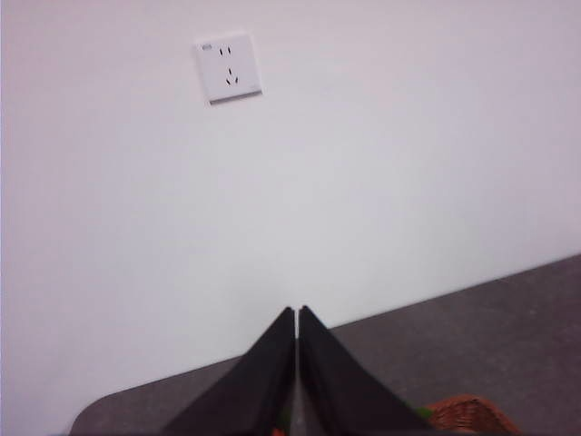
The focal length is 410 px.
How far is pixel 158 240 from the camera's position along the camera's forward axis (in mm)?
705

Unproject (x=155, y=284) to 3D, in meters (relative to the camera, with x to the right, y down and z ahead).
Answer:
(-0.248, 0.116, 0.723)

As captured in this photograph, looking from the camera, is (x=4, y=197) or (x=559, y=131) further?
(x=559, y=131)

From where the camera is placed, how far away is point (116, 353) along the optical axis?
2.421 ft

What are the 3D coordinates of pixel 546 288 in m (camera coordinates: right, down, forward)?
(0.496, 0.139, 0.824)

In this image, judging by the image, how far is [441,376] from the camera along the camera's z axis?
654 mm

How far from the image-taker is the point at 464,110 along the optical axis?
771 millimetres

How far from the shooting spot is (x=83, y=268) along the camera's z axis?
68.9 centimetres

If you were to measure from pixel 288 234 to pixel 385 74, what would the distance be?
332mm

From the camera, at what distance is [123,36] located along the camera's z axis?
627 millimetres

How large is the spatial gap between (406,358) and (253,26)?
0.60 m

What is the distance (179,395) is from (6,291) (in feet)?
1.09

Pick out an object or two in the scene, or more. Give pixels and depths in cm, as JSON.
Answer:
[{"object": "wall socket", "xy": [227, 69], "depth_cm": 66.8}]

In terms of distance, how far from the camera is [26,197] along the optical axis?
647 millimetres

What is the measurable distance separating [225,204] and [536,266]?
0.69 metres

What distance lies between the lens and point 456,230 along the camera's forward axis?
2.735 ft

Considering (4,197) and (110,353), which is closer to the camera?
(4,197)

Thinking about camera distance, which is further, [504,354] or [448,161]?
[448,161]
